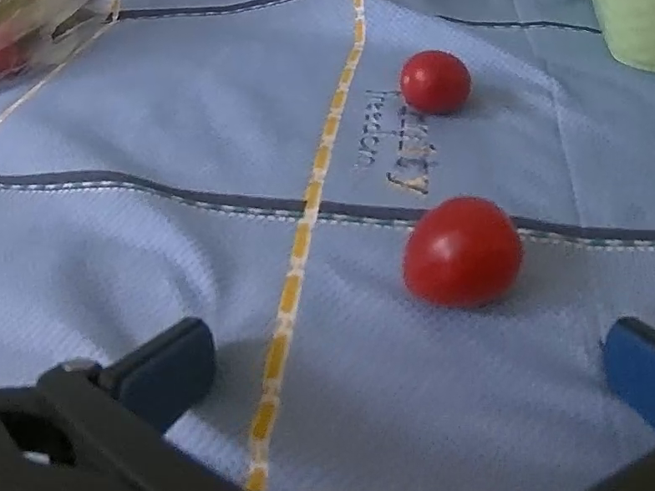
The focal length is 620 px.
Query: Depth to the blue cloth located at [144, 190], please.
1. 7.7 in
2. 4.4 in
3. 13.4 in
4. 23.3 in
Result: 1
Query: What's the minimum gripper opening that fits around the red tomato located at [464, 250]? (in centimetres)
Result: 3.0 cm
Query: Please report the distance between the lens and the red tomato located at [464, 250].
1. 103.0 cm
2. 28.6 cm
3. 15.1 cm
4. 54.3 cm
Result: 3
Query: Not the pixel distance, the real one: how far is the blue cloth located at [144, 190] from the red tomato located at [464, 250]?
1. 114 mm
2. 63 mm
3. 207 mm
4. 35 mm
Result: 1
